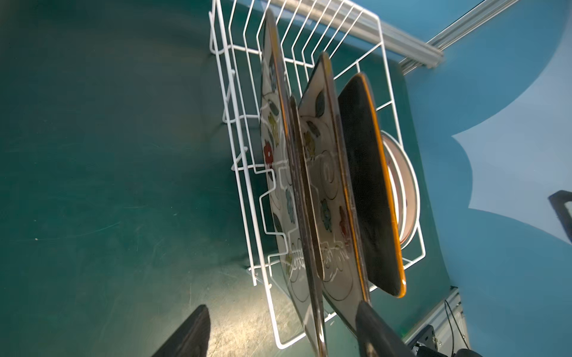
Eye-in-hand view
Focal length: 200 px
- Compute the depth of the spot at pixel (514, 213) in camera coordinates. Use m.
= 0.535
- Can you estimate how far the spot at pixel (140, 335) is from the spot at pixel (385, 43) (m)?
= 0.692
- Check: the spot at pixel (108, 126) nearer than 0.12 m to camera?
= No.
- Does the spot at pixel (385, 43) appear closer to the camera than the spot at pixel (250, 313) in this picture?
= No.
- Would the spot at pixel (213, 51) be farther from the viewpoint than the spot at pixel (140, 335)?
= Yes.
- What's the depth to the spot at pixel (96, 62) (m)?
= 0.243
